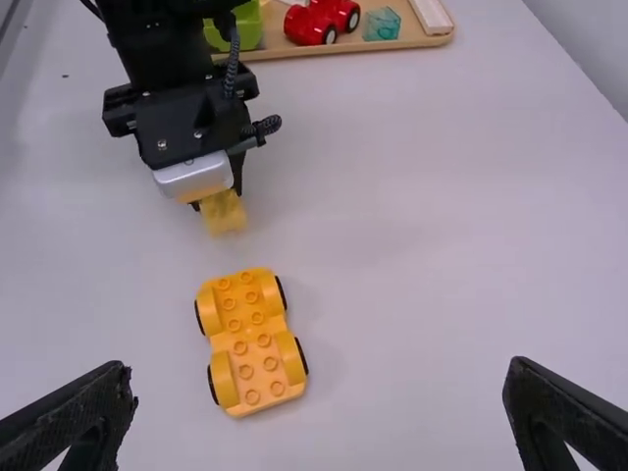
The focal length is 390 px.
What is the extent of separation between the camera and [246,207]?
335 mm

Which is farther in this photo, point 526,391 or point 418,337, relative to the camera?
point 418,337

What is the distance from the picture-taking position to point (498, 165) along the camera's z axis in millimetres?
368

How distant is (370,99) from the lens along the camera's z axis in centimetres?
41.1

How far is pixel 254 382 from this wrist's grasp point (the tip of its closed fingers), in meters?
0.160

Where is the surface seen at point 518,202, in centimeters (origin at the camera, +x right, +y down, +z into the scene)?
(18.3, -3.4, 34.5)

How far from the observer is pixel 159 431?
0.797 ft

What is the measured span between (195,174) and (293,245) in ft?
0.411

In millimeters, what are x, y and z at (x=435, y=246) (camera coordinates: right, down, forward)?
(99, 6, 319)

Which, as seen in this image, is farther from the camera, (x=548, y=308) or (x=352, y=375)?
(x=548, y=308)

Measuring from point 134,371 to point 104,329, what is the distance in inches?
1.62

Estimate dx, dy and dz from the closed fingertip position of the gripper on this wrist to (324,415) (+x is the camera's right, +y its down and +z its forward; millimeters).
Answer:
(5, 79, 154)

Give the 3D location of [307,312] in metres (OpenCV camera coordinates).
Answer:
(-0.006, 0.054, 0.286)

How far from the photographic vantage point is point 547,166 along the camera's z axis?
0.369 m

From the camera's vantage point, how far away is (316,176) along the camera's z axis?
1.165ft

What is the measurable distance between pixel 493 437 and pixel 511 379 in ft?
0.627

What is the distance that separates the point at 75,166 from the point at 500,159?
15.95 inches

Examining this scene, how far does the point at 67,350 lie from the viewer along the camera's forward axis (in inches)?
10.55

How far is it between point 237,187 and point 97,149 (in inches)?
6.48

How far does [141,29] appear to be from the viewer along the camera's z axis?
22.0 cm

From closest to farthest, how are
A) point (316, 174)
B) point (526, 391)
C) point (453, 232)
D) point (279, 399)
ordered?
1. point (526, 391)
2. point (279, 399)
3. point (453, 232)
4. point (316, 174)

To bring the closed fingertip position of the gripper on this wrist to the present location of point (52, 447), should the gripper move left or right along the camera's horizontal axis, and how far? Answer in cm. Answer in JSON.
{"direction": "left", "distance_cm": 4.8}

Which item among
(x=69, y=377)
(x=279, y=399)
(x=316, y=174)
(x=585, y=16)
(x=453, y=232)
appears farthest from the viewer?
(x=585, y=16)

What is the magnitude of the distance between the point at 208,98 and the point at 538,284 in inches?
10.92

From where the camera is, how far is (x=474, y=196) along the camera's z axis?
347 millimetres

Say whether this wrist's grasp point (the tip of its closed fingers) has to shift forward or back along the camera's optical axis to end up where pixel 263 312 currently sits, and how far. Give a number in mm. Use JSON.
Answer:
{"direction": "forward", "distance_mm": 170}
